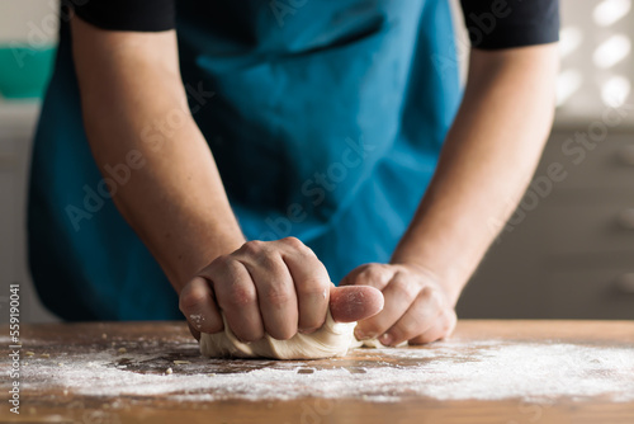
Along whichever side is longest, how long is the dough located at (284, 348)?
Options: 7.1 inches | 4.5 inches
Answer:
4.5 inches
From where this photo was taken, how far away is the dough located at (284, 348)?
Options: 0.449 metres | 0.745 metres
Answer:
0.745 metres
